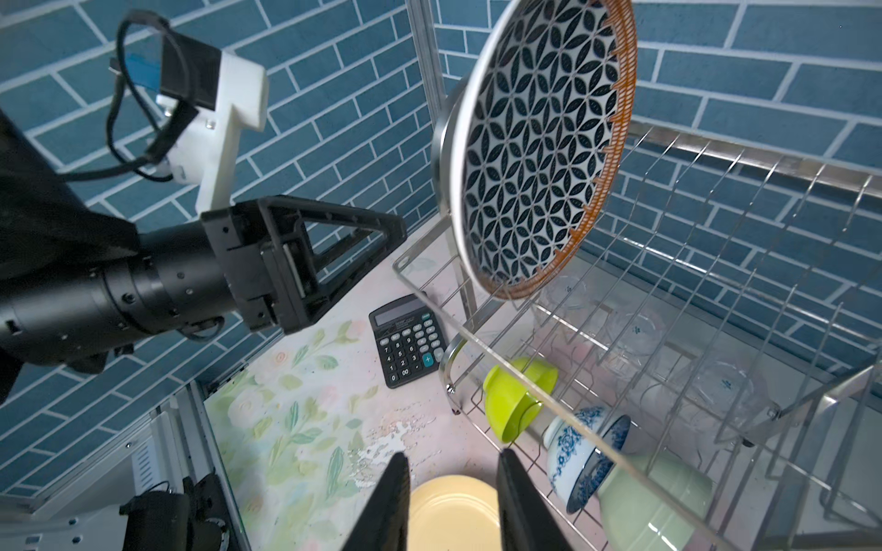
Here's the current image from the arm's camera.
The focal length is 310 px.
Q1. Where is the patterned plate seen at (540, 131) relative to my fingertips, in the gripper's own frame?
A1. 3.0 inches to the right / 3.2 inches up / 8.2 inches forward

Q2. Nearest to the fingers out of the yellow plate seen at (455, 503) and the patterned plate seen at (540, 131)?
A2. closer: the patterned plate

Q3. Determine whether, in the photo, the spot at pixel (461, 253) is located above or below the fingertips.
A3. above

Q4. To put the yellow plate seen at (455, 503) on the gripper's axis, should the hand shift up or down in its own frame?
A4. down

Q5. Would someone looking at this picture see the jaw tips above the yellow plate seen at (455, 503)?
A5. yes

